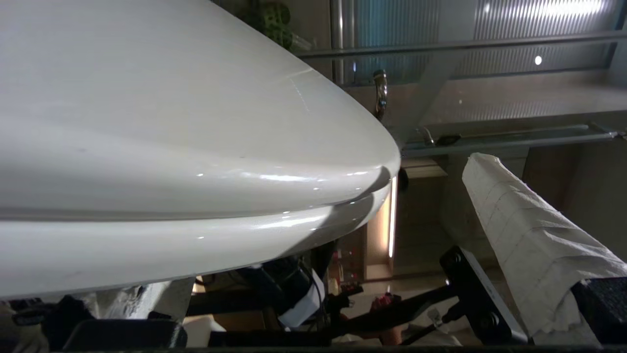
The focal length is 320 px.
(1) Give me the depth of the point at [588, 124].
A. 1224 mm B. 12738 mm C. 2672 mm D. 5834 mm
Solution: A
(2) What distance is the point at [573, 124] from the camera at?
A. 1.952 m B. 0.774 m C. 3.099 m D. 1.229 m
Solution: D
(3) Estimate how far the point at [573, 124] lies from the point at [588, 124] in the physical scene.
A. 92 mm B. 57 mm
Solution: B
